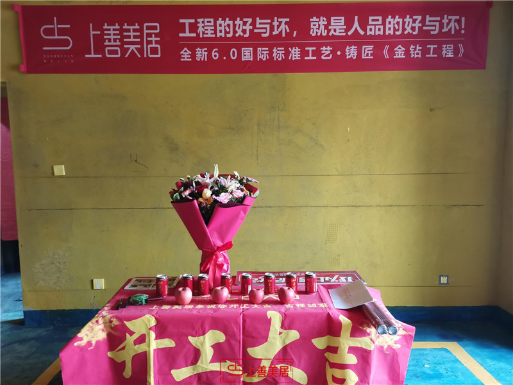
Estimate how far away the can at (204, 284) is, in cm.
227.1
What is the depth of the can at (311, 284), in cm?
228.4
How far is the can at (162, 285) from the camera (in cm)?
225.9
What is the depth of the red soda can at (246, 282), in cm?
227.8
